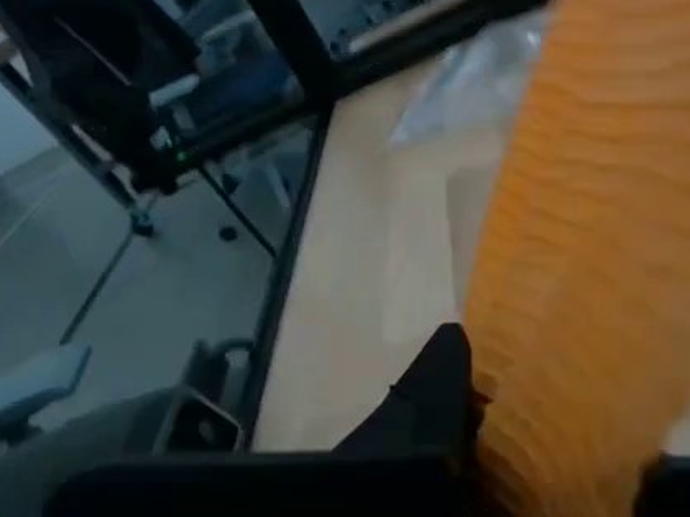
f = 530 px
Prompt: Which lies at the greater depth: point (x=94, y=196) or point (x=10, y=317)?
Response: Of point (x=94, y=196) and point (x=10, y=317), the more remote from the camera is point (x=94, y=196).

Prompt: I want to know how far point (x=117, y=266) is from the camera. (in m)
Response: From the look of it, point (x=117, y=266) is 2.76 m from the camera.

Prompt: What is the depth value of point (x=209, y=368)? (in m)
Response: Point (x=209, y=368) appears at a camera distance of 0.30 m.

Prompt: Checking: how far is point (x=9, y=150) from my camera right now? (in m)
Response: The camera sees point (x=9, y=150) at a depth of 4.99 m.

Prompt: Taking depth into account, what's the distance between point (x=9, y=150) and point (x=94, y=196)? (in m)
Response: Measured point to point, point (x=9, y=150) and point (x=94, y=196) are 1.78 m apart.

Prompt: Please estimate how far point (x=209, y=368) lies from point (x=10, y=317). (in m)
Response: The real-world distance between point (x=209, y=368) and point (x=10, y=317) is approximately 3.13 m.

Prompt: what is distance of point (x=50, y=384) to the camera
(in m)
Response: The distance from the camera to point (x=50, y=384) is 0.76 m.

